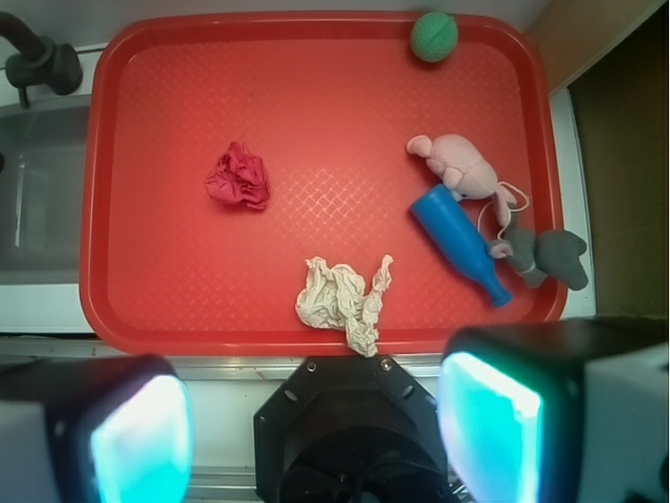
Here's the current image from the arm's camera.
> Camera distance of the tray at (157, 304), in mm? A rough figure will do.
300mm
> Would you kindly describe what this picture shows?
A red tray seen from above holds a blue bottle-shaped object, a green ball, pink and grey soft toys, and two crumpled pieces of red and cream material, with a gripper at the bottom of the view.
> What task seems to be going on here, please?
Picking up small objects
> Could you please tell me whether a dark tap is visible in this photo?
Yes, a dark tap is visible in the upper-left corner.
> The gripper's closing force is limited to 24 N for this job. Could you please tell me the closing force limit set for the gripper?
The closing force limit is 24 N.
